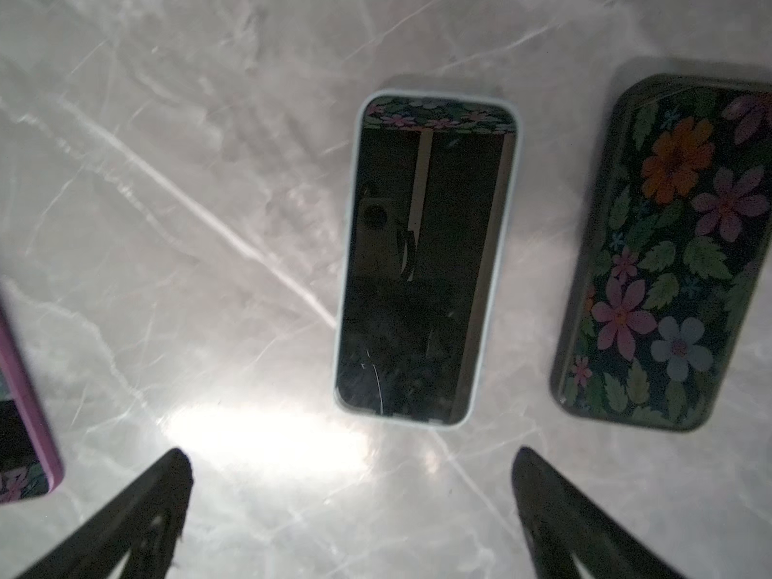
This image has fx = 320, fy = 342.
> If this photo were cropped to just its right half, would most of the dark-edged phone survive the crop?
yes
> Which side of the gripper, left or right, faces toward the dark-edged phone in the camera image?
right
